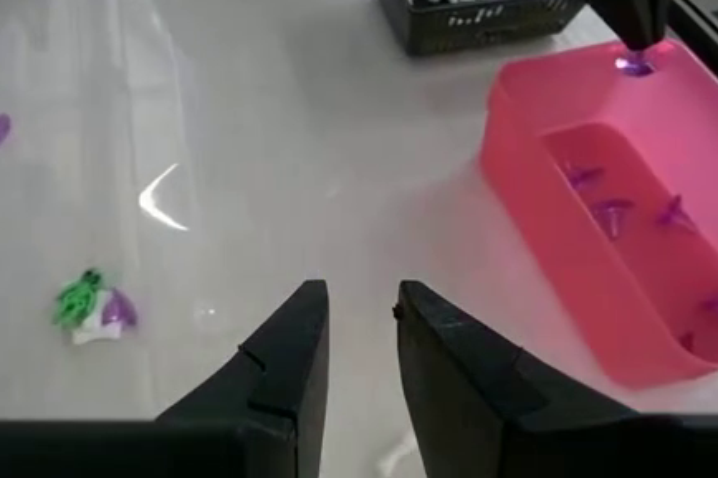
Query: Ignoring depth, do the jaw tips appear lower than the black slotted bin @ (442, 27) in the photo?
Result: Yes.
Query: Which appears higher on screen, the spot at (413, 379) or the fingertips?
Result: The fingertips are higher in the photo.
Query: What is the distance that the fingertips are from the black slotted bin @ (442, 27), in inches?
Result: Estimated at 12.4in.
